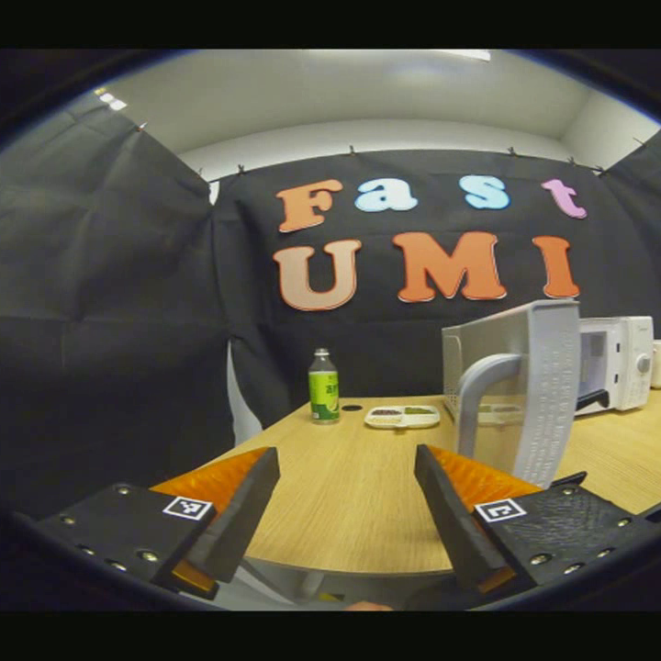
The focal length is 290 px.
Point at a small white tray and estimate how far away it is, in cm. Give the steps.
Pixel: (386, 416)
Edges: (365, 416), (439, 416)
Apparent size = 439 − 365 = 74 px
True size ≈ 16.4 cm
Depth = focal length × true size / apparent size = 290 × 16.4 / 74 = 64.3 cm
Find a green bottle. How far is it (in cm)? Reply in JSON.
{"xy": [324, 375], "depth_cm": 60.3}
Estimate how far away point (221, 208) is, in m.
1.21
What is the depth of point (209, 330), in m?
1.04
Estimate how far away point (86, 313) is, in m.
0.54
